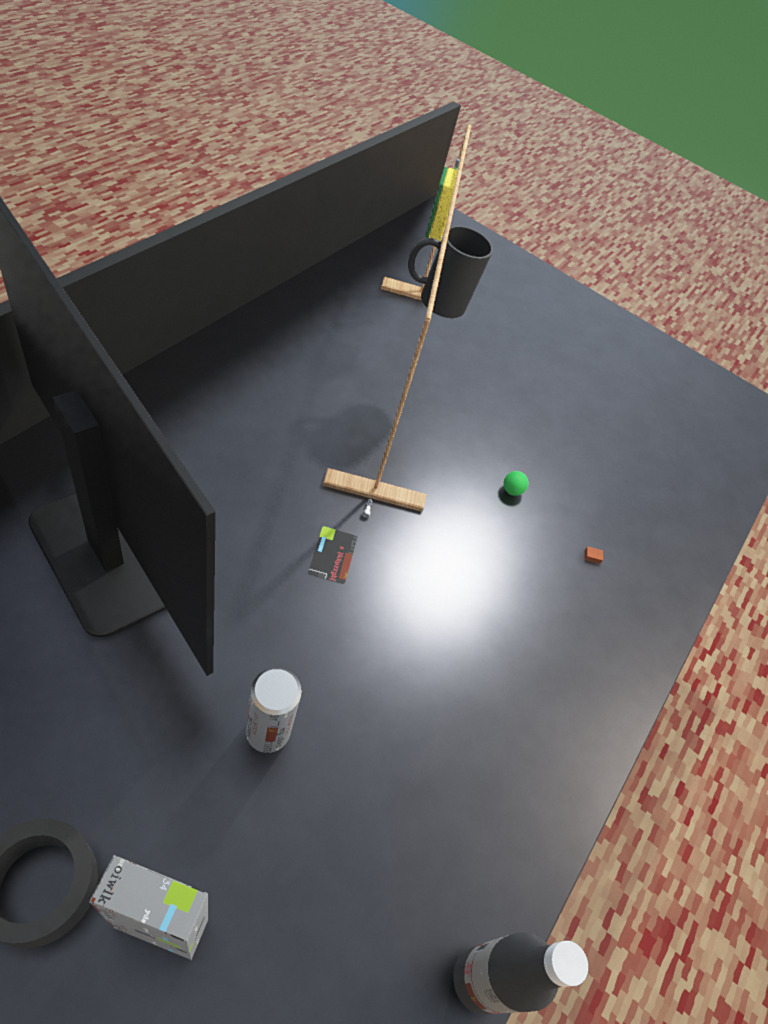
The Euclidean distance from point (304,117) to the mug seen at (454,270) measures 3.270 m.
Out of the mug seen at (454,270) and the bottle seen at (517,973), the one further from the camera is the mug.
The z-distance from the camera to the monitor seen at (109,473) is 0.775 m.
The segment joining the monitor seen at (109,473) and the bottle seen at (517,973) has a length of 0.631 m.
Looking through the camera, the box seen at (152,906) is about 0.563 m away.
When point (491,597) and point (289,250) are compared by distance to the camera, the closer is point (491,597).
